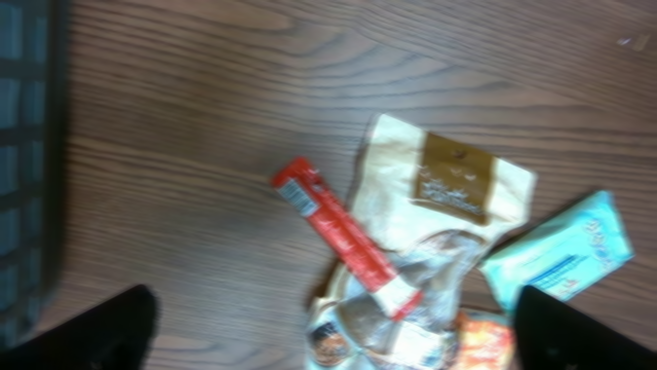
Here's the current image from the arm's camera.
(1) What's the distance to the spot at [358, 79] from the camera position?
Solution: 0.261 metres
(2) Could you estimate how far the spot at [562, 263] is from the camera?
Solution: 0.293 metres
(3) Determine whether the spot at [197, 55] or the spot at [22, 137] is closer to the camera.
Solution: the spot at [22, 137]
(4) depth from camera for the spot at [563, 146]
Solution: 0.293 metres
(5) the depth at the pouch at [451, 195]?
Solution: 0.267 metres
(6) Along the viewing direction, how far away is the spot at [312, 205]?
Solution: 0.270 metres
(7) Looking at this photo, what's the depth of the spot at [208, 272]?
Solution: 0.284 metres
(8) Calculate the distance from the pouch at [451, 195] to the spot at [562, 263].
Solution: 0.127 metres
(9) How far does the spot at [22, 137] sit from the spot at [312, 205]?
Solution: 0.188 metres
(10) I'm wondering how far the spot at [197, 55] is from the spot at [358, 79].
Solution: 0.122 metres
